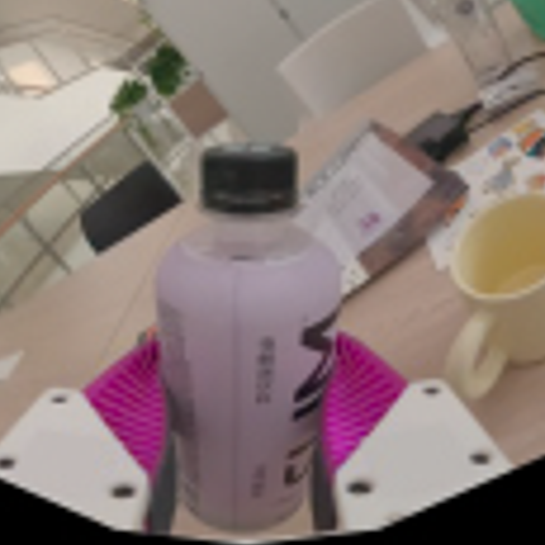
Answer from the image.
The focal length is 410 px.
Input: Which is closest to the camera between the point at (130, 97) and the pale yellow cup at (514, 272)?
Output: pale yellow cup at (514, 272)
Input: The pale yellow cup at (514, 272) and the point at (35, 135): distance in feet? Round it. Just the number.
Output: 14
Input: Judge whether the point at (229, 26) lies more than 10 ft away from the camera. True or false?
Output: false
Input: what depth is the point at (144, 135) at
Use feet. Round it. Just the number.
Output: 10
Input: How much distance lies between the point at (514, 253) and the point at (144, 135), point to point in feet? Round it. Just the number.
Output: 11
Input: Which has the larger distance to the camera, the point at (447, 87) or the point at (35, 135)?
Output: point at (35, 135)
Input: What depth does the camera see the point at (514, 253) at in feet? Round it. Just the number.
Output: 1
